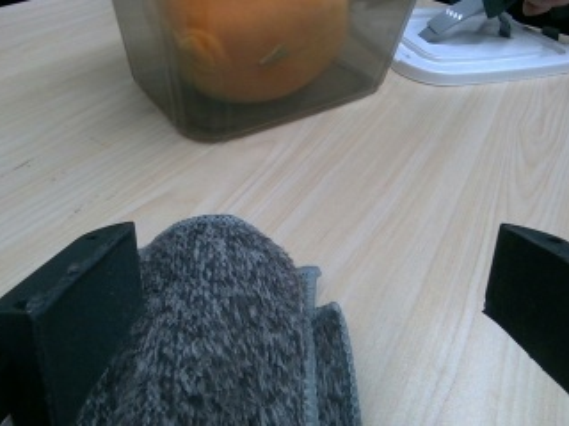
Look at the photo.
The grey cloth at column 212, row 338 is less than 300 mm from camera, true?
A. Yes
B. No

A.

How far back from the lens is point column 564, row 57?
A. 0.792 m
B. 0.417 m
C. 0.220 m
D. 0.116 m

B.

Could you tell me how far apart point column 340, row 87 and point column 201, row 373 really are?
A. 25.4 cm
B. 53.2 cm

A.

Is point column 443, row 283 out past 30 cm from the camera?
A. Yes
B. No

B.

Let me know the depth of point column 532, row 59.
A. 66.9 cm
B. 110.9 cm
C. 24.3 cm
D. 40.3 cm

D.

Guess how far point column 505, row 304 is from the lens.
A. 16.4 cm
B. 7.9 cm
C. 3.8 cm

B.

